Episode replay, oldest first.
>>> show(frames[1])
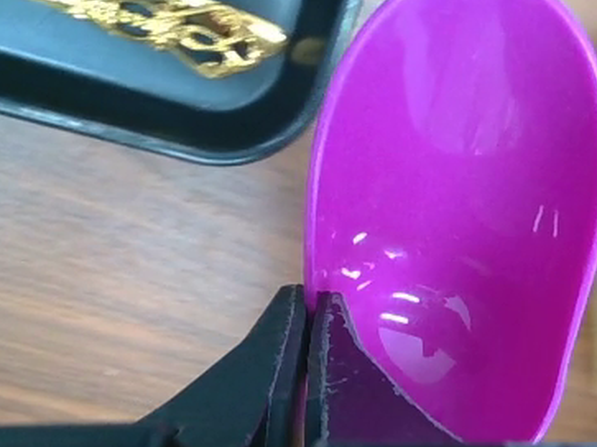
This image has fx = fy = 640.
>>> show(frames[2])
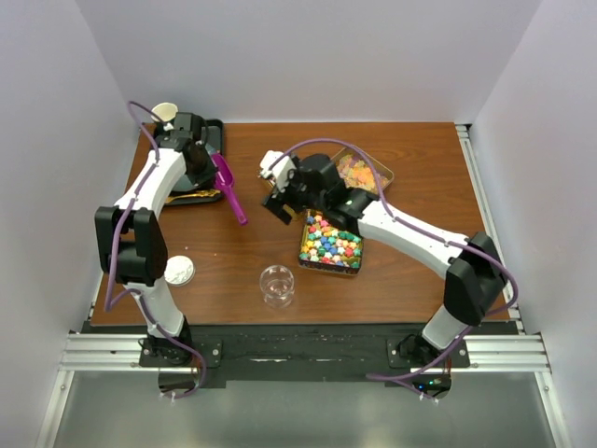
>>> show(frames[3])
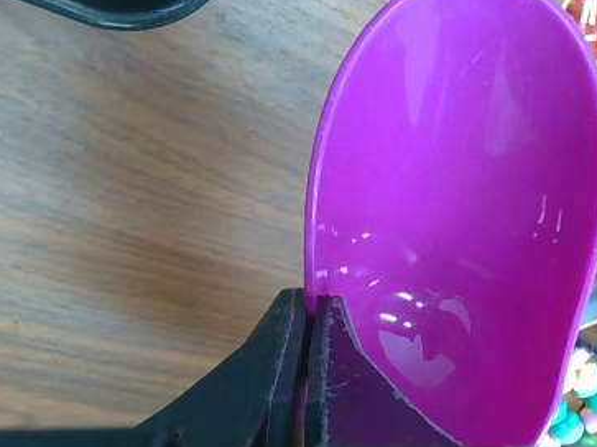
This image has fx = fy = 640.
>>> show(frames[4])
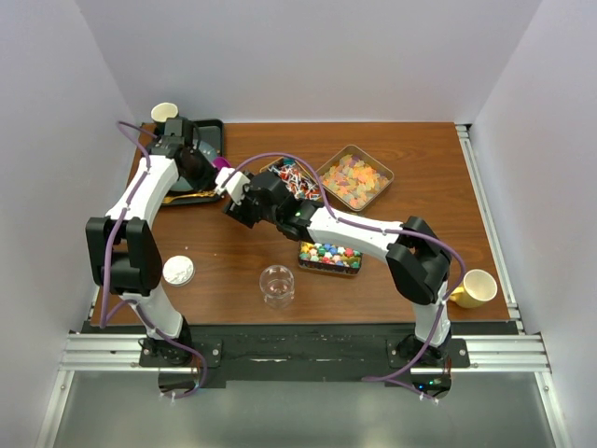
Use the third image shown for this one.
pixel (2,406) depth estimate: 28.8 centimeters.
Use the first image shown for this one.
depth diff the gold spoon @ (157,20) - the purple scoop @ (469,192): 6.7 centimeters.
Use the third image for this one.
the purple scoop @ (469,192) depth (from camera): 15.0 centimeters.
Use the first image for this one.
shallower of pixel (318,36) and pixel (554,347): Pixel (554,347).
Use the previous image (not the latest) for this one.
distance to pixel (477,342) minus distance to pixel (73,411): -14.1 centimeters.
